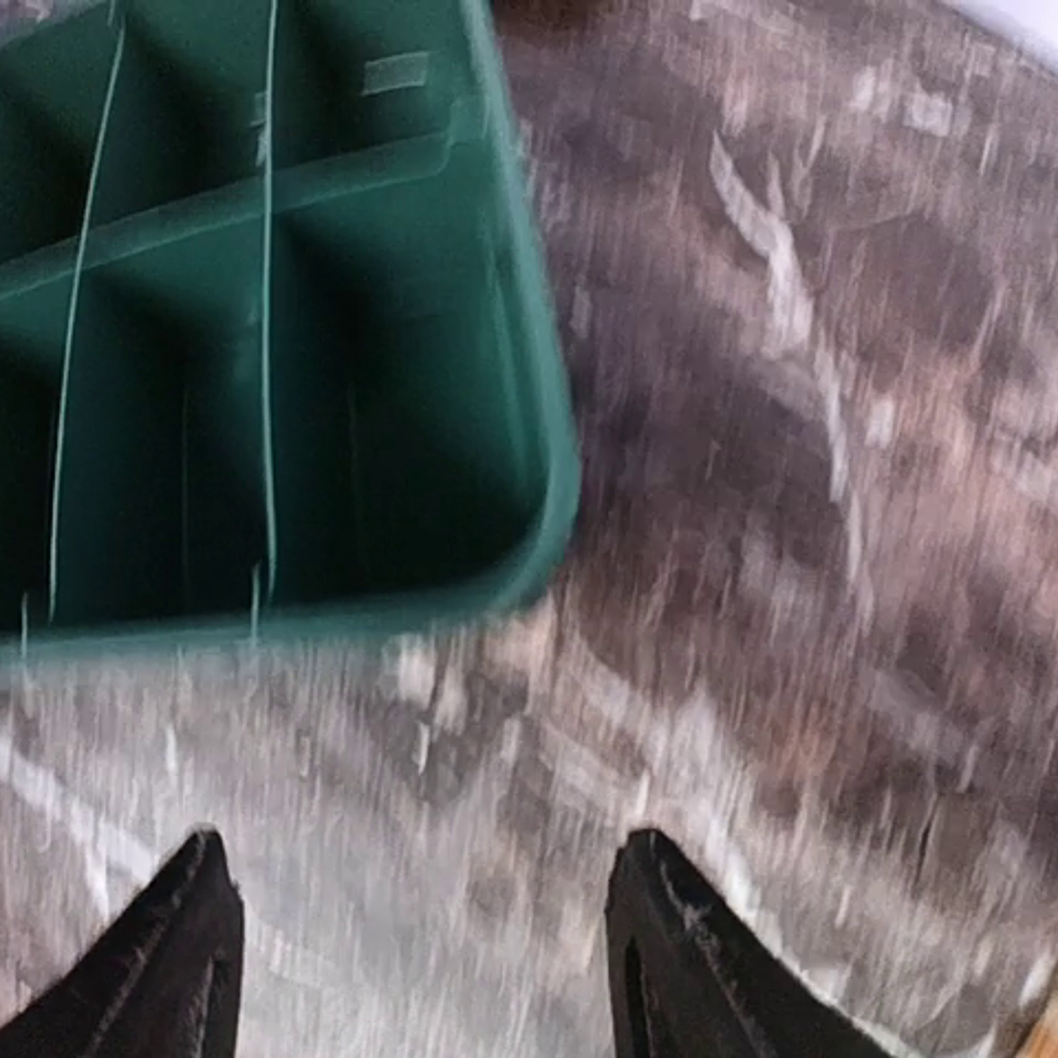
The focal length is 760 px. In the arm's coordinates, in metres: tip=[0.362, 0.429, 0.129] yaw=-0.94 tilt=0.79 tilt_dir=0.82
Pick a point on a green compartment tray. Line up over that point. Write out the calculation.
Green compartment tray: at (155, 342)
Going straight down, the gripper lands at: (500, 842)
Gap right in the image ≈ -0.104 m
Gap up in the image ≈ 0.151 m
Image right, in the arm's axes = (cos(yaw), sin(yaw)) = (cos(-0.94), sin(-0.94)) = (0.590, -0.808)
Image up, in the arm's axes = (-sin(yaw), cos(yaw)) = (0.808, 0.590)
Move = gap right * image right + gap up * image up = -0.104 * (0.590, -0.808) + 0.151 * (0.808, 0.590) = (0.061, 0.173) m
Target = tip + move = (0.362, 0.429) + (0.061, 0.173) = (0.423, 0.602) m
Length of the move = sqrt(0.061^2 + 0.173^2) = 0.183 m
Lined up before moving (within 0.02 m)? 0.183 >= 0.02, so no
